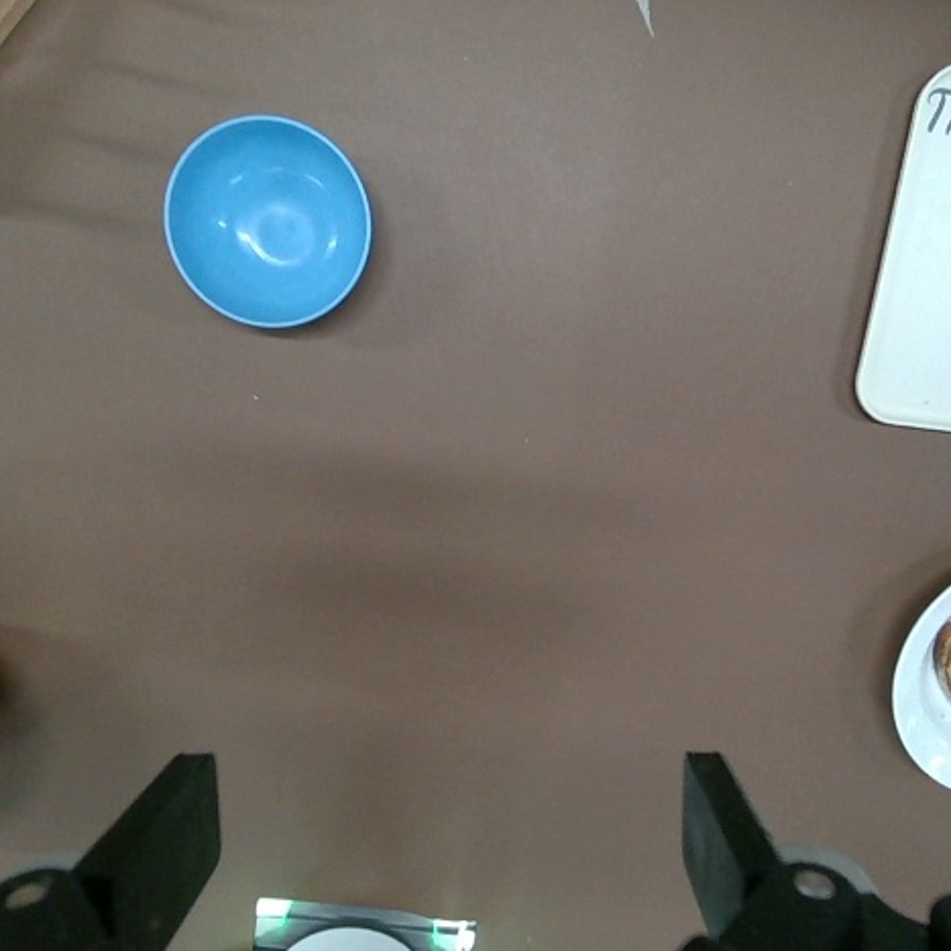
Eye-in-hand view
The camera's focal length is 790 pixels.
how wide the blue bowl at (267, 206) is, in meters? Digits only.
0.134
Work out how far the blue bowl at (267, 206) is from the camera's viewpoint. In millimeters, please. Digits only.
547
